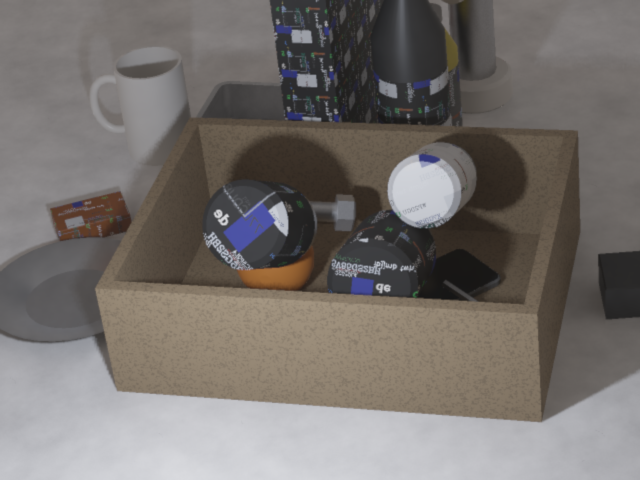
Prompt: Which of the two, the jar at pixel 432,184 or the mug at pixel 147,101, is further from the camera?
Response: mug

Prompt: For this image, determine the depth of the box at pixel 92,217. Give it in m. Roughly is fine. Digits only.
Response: 1.9

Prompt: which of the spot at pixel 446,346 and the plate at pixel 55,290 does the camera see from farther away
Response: plate at pixel 55,290

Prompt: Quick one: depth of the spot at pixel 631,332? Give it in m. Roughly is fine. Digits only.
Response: 1.7

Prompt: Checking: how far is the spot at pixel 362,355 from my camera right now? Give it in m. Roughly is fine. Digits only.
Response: 1.6

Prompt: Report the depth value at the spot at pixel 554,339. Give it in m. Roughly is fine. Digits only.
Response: 1.7

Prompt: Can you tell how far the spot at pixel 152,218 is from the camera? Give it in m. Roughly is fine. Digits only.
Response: 1.7

